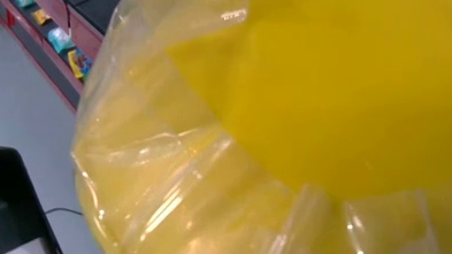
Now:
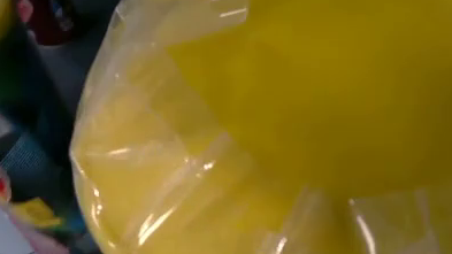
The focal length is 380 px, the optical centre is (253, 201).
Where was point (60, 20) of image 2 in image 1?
out of view
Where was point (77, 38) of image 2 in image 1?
out of view
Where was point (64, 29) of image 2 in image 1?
out of view
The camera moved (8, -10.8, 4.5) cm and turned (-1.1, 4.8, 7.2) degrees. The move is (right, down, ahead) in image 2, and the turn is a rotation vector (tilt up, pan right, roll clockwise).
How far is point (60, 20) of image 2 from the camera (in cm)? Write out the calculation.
Same point in image 1: out of view, so can't triangulate
Depth by eye ≈ 42.5 cm
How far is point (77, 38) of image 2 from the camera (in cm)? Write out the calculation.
Same point in image 1: out of view, so can't triangulate
Depth by eye ≈ 45.2 cm
